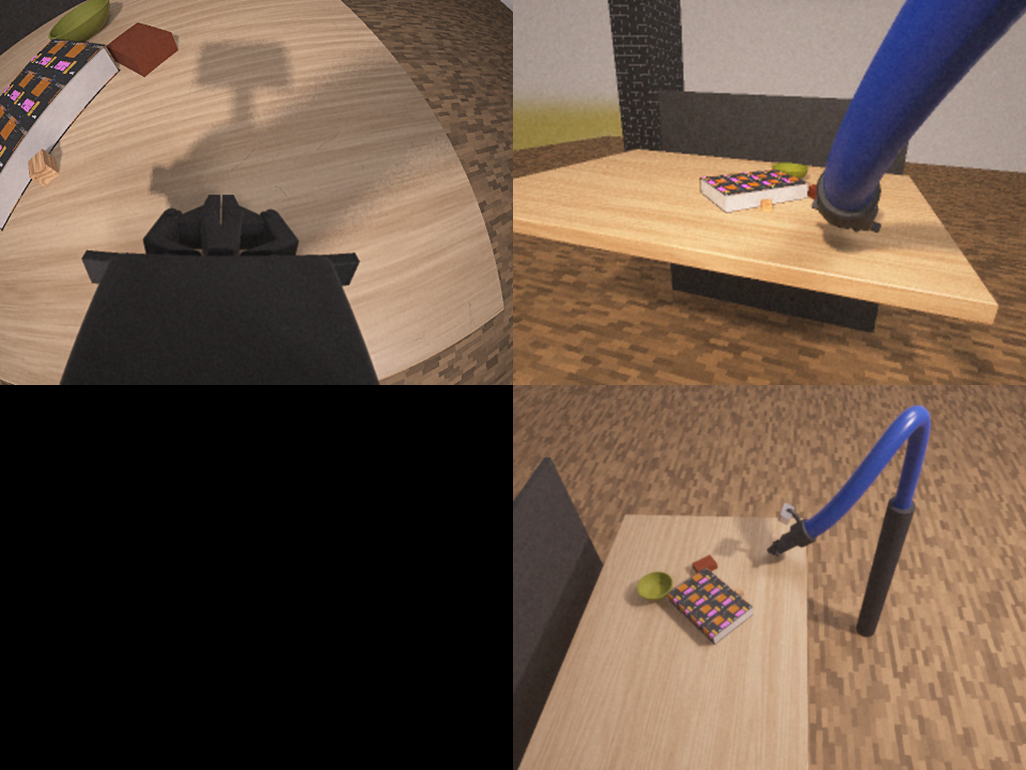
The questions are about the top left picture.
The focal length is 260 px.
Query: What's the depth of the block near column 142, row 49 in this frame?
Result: 18.5 centimeters
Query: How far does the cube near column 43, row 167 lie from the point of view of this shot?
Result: 15.3 centimeters
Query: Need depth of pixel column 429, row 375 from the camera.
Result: 63.3 centimeters
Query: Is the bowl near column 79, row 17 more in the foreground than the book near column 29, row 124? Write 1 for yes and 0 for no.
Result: 0
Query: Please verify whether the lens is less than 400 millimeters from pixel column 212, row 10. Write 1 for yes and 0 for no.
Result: 1
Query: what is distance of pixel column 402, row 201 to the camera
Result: 14.5 centimeters
